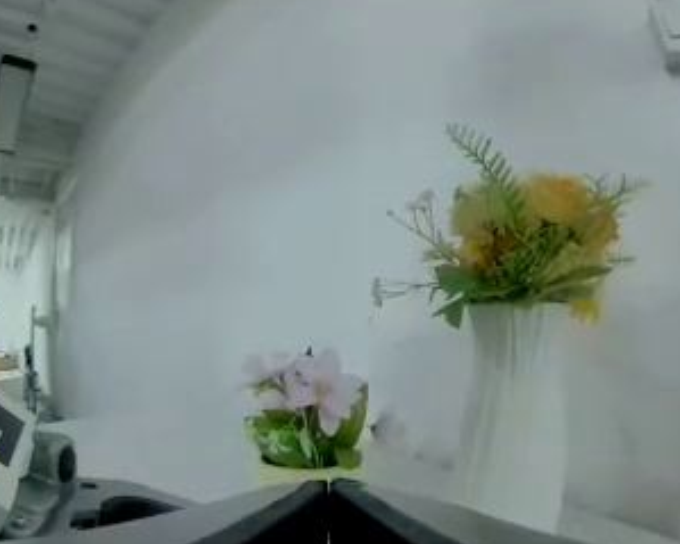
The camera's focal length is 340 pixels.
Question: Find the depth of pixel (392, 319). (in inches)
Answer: 21.7 in

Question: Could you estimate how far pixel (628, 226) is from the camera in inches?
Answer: 13.5 in

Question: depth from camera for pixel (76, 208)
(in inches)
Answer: 86.8 in

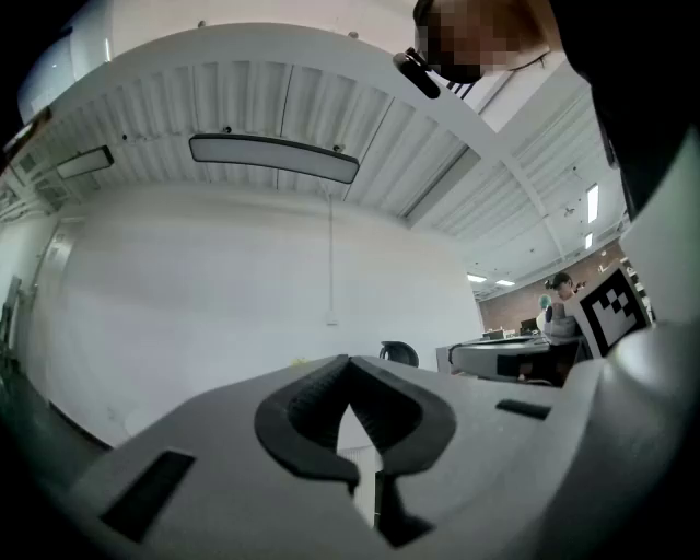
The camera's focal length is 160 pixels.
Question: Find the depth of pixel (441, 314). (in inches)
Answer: 64.1 in

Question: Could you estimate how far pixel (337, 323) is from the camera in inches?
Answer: 45.4 in

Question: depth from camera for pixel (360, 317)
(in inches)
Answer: 49.9 in

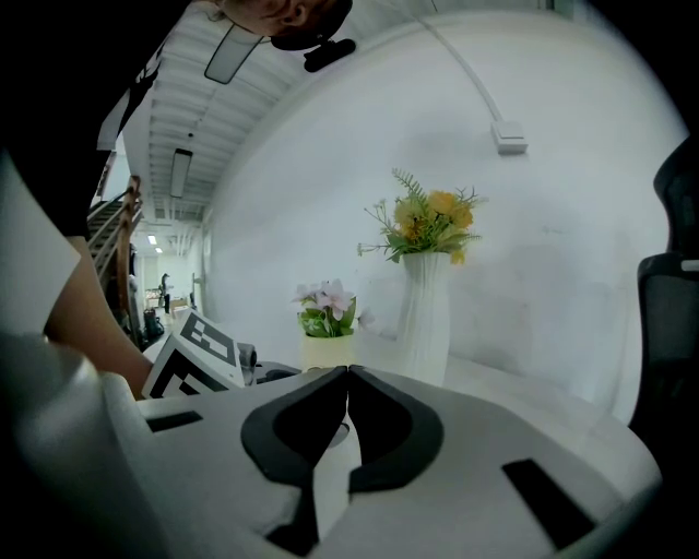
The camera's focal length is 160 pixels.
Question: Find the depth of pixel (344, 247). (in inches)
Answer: 23.7 in

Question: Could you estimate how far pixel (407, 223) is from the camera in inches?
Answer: 8.8 in

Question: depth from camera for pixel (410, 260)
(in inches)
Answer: 9.1 in

